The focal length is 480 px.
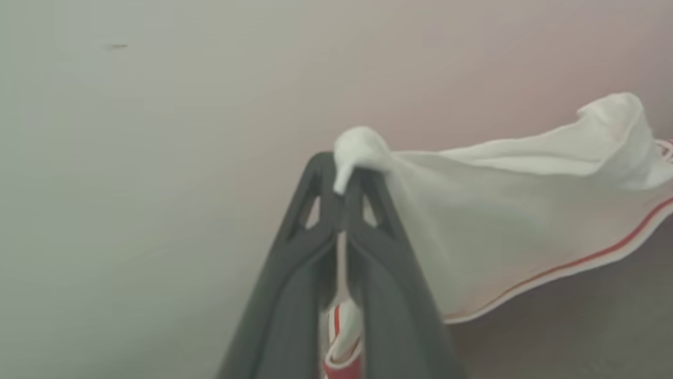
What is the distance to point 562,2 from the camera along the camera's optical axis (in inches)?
13.97

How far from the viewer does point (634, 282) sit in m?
0.262

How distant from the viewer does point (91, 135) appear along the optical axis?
0.338 m

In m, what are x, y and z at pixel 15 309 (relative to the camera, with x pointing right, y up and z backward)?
(-0.260, -0.097, -0.404)

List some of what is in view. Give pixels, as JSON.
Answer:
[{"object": "garment", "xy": [534, 206]}]

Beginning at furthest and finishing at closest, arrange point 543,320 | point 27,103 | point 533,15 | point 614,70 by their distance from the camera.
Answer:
point 614,70 > point 533,15 > point 27,103 > point 543,320

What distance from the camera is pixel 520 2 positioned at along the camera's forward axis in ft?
1.140

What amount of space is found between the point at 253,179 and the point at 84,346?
0.715 feet

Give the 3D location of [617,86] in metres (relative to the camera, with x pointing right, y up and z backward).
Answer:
(0.255, 0.092, -0.409)

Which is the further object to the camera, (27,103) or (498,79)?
(498,79)

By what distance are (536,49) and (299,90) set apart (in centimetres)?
19.8

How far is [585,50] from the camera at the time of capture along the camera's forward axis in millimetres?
383

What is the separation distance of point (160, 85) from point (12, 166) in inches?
4.68

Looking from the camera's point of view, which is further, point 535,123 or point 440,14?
point 535,123

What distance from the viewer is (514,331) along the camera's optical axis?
259mm

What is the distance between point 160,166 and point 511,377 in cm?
27.2

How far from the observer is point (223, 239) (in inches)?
16.06

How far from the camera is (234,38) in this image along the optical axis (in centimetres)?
32.1
